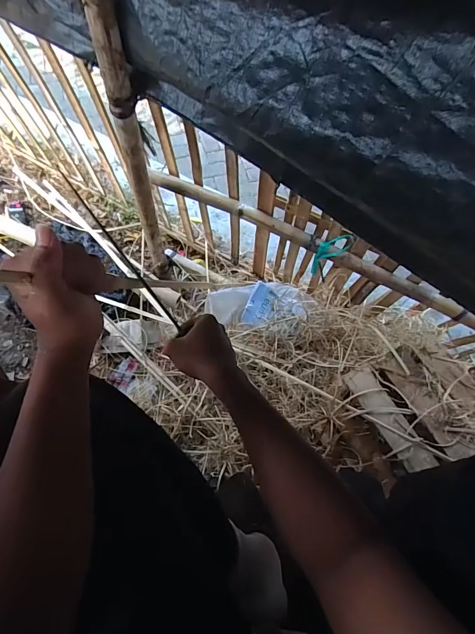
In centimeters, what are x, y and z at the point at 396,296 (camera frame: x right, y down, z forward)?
(44.2, -5.7, 100.9)

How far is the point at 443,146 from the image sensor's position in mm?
398

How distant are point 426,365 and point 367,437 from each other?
25.1 centimetres

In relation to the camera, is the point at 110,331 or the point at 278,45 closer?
the point at 278,45

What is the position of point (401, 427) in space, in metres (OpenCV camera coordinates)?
(0.387, 0.262, 0.856)

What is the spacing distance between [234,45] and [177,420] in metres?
0.97

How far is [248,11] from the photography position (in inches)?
18.79

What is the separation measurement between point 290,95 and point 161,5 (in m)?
0.26

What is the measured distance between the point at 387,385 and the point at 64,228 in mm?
1212

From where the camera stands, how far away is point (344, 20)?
42.0cm

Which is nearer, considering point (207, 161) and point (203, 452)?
point (203, 452)

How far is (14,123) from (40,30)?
882 millimetres

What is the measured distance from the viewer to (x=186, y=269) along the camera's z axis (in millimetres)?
1357

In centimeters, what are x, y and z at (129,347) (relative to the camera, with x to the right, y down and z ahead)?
(-37.0, 10.4, 124.7)

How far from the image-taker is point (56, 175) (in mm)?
1499

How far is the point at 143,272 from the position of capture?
1285mm

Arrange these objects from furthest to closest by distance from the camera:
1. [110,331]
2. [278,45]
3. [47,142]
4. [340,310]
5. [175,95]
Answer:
[47,142] → [110,331] → [340,310] → [175,95] → [278,45]

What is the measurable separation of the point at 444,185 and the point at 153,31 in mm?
501

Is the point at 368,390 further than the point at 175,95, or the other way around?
the point at 368,390

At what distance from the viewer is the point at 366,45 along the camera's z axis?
419mm

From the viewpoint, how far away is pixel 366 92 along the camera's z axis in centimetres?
43.5

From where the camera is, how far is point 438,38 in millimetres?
374

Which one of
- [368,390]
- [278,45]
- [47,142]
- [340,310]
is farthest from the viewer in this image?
[47,142]
